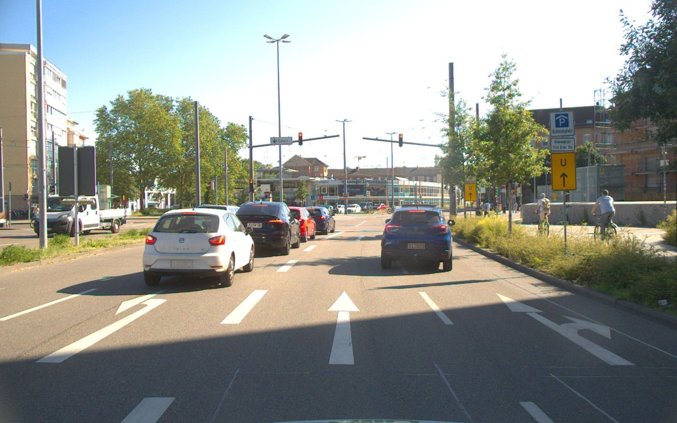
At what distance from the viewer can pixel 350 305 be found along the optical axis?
355 inches

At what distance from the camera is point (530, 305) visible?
918 cm

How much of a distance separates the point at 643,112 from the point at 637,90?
1.14ft

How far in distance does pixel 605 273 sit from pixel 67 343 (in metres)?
8.98

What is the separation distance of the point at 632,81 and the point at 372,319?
526 centimetres

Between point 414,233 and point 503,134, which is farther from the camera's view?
point 503,134

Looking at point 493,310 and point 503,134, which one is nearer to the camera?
point 493,310

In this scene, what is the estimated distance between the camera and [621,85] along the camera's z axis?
8989 millimetres

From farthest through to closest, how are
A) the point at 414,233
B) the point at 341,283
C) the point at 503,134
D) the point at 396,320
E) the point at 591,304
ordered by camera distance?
the point at 503,134 → the point at 414,233 → the point at 341,283 → the point at 591,304 → the point at 396,320

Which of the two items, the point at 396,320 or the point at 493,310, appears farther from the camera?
the point at 493,310

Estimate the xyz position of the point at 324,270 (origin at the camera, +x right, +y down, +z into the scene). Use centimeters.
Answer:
(-49, 145, 1390)

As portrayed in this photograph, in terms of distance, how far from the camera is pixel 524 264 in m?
14.4

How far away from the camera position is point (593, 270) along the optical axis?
11267mm

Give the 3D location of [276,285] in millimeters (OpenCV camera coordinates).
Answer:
(-1319, 1439, 11091)

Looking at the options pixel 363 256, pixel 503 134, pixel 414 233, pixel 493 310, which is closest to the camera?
pixel 493 310

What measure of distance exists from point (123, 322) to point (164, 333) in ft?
3.19

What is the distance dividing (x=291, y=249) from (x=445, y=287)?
7.95 metres

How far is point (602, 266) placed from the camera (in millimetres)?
10421

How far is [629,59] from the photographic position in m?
8.60

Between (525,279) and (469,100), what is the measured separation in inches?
769

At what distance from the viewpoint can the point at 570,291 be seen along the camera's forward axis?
1073 cm

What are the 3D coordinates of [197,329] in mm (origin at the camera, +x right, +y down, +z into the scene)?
(-1853, 1458, 7205)

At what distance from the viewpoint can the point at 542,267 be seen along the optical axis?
13427 mm
